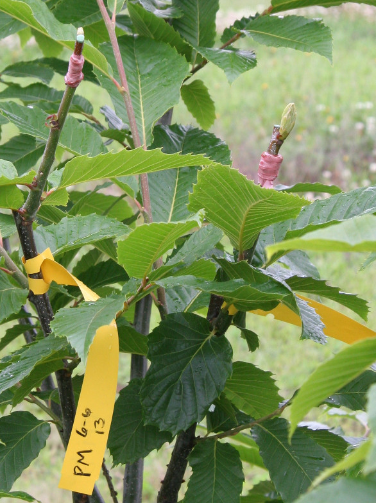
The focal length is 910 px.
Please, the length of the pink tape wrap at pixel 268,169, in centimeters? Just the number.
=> 3
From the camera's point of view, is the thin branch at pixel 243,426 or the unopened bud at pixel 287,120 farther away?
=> thin branch
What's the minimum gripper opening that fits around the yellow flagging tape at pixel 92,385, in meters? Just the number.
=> 0.03
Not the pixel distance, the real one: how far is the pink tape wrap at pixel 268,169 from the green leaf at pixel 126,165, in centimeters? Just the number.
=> 12
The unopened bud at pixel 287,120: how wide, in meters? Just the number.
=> 0.01
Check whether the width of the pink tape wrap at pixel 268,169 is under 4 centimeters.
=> yes
